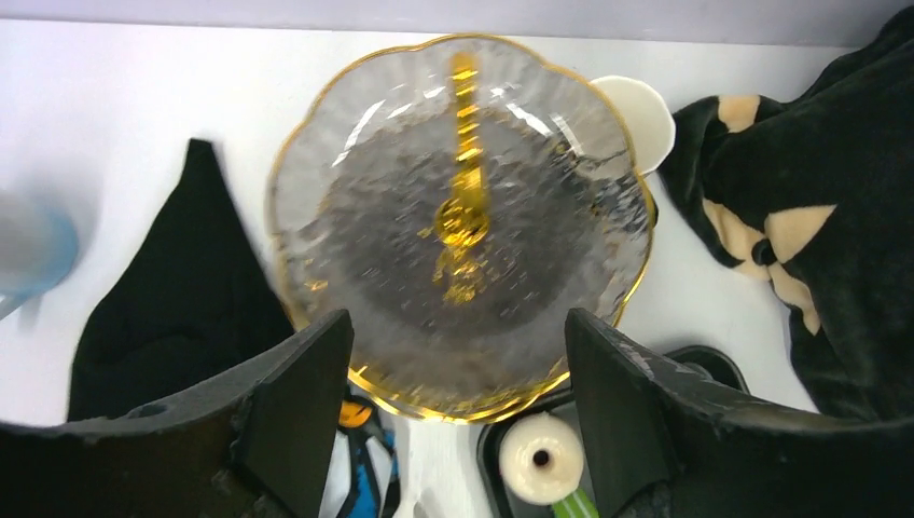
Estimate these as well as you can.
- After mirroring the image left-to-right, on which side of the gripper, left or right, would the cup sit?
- Left
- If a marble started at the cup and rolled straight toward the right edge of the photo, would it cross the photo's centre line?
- No
